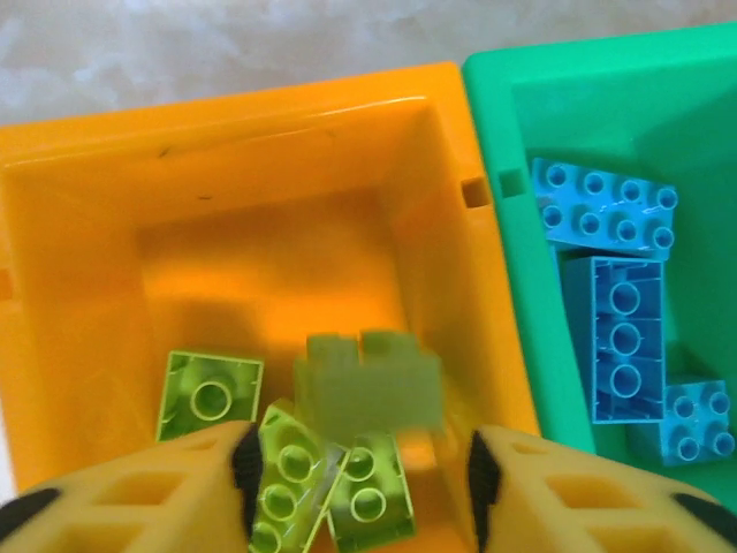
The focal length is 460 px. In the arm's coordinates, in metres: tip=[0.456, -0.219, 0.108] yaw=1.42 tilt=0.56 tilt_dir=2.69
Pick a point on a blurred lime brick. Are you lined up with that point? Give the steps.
Blurred lime brick: pixel (369, 386)
Spot straight below the gripper: (344, 416)
Error right in the image ≈ 0.006 m
Error up in the image ≈ 0.008 m
Image right, in the arm's axes = (cos(yaw), sin(yaw)) = (cos(1.42), sin(1.42)) = (0.150, 0.989)
Image up, in the arm's axes = (-sin(yaw), cos(yaw)) = (-0.989, 0.150)
Move = error right · image right + error up · image up = 0.006 · (0.150, 0.989) + 0.008 · (-0.989, 0.150) = (-0.007, 0.007) m
Goal = tip + move = (0.456, -0.219) + (-0.007, 0.007) = (0.449, -0.212) m
Distance to move = √((-0.007)² + 0.007²) = 0.010 m
Lined up (within 0.02 m)? 0.010 < 0.02, so yes
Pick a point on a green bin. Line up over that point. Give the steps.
Green bin: pixel (507, 115)
Spot straight below the gripper: (344, 416)
Error right in the image ≈ 0.039 m
Error up in the image ≈ 0.079 m
Image right, in the arm's axes = (cos(yaw), sin(yaw)) = (cos(1.42), sin(1.42)) = (0.150, 0.989)
Image up, in the arm's axes = (-sin(yaw), cos(yaw)) = (-0.989, 0.150)
Move = error right · image right + error up · image up = 0.039 · (0.150, 0.989) + 0.079 · (-0.989, 0.150) = (-0.072, 0.050) m
Goal = tip + move = (0.456, -0.219) + (-0.072, 0.050) = (0.384, -0.169) m
Distance to move = √((-0.072)² + 0.050²) = 0.088 m
Already lined up (within 0.02 m)? 0.088 ≥ 0.02, so no
